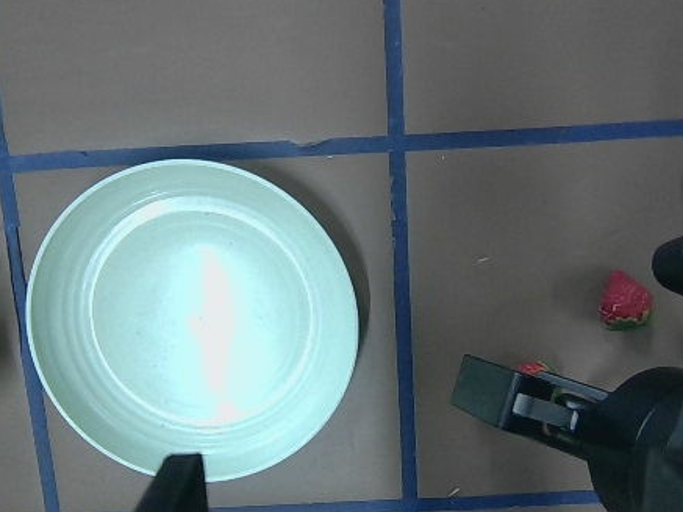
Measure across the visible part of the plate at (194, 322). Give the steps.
Physical span ~ 19.8 cm
Edge pixels: (26, 299), (357, 338)
Span in the image = sqrt((357 - 26)**2 + (338 - 299)**2) = 333 px
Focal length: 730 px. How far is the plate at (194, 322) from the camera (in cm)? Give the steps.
Distance = focal length * physical span / span in the image = 730 * 19.8 / 333 = 43.4 cm
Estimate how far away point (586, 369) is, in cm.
46.9
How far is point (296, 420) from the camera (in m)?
0.46
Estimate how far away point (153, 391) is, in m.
0.47
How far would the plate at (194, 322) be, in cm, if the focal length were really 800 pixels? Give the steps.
Distance = focal length * physical span / span in the image = 800 * 19.8 / 333 = 47.6 cm
